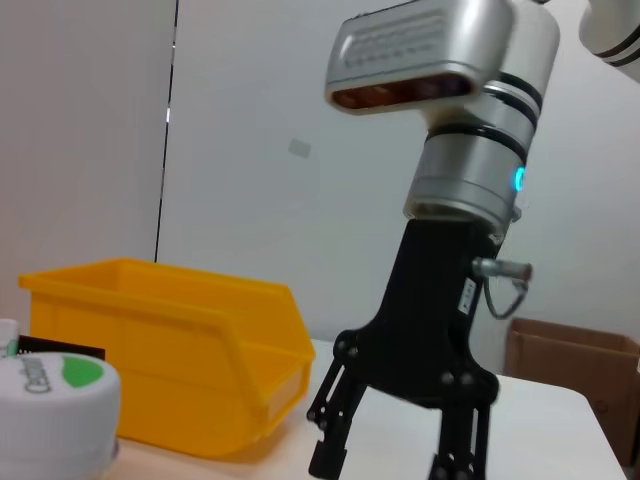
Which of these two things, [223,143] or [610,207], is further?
[610,207]

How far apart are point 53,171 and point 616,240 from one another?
2549mm

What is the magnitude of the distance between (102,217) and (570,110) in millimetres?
2318

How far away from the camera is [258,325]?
0.58 m

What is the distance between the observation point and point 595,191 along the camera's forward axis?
2633 millimetres

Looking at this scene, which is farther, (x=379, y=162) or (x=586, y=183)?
(x=586, y=183)

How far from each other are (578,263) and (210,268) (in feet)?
7.30

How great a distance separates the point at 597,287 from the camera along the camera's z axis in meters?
2.70

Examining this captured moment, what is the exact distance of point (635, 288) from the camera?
2.67 metres

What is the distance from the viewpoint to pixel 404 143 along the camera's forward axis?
831mm

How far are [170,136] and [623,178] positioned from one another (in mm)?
2295

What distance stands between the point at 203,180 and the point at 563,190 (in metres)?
2.16

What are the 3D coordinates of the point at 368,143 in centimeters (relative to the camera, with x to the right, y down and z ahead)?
(7.6, -13.8, 84.0)

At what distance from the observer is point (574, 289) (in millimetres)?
2717

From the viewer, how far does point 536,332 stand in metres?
2.75

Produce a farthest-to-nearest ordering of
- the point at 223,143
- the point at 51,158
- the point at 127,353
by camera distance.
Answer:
the point at 223,143 → the point at 51,158 → the point at 127,353

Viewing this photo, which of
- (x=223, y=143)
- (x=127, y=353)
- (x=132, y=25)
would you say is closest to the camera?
(x=127, y=353)

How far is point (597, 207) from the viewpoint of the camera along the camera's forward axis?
2.65m

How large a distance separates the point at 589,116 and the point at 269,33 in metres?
2.12

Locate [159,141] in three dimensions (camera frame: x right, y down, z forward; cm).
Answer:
(-22.1, -14.6, 87.8)

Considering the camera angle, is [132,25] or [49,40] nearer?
[49,40]

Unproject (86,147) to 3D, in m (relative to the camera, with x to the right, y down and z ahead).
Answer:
(-0.263, -0.111, 0.712)

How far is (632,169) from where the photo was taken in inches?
102.13
